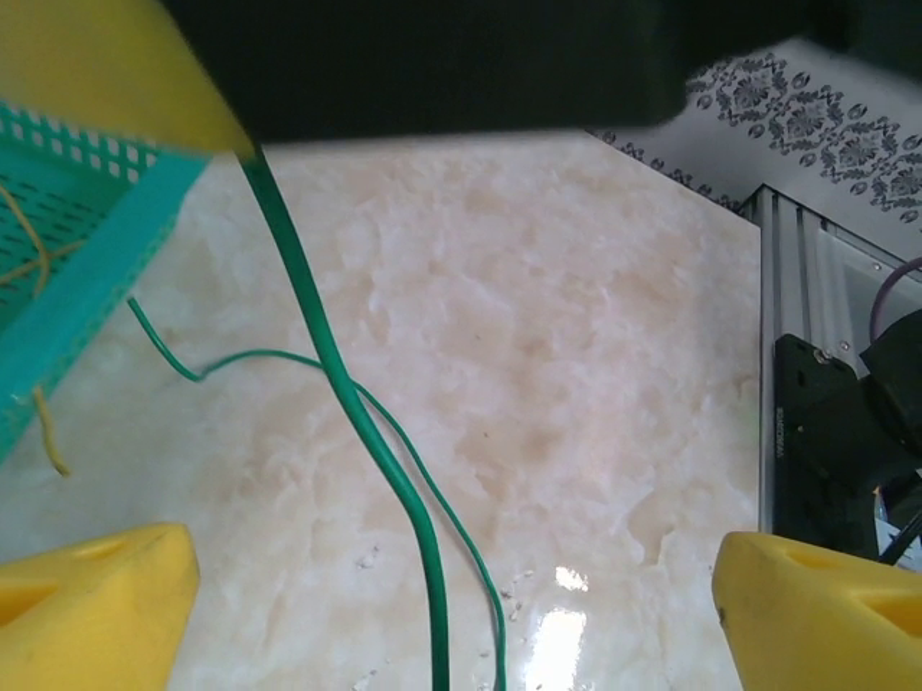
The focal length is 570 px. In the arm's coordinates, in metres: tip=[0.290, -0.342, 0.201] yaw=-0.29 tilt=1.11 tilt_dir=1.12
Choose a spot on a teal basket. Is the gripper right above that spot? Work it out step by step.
Teal basket: pixel (107, 193)
Going straight down, the gripper lands at: (313, 677)
Error right in the image ≈ -0.154 m
Error up in the image ≈ 0.230 m
Image right, in the arm's axes = (cos(yaw), sin(yaw)) = (cos(-0.29), sin(-0.29)) = (0.958, -0.286)
Image up, in the arm's axes = (-sin(yaw), cos(yaw)) = (0.286, 0.958)
Move = error right × image right + error up × image up = -0.154 × (0.958, -0.286) + 0.230 × (0.286, 0.958) = (-0.082, 0.264) m
New position = tip + move = (0.290, -0.342) + (-0.082, 0.264) = (0.208, -0.078) m
Distance to move = √((-0.082)² + 0.264²) = 0.276 m
Lined up (within 0.02 m)? 0.276 ≥ 0.02, so no
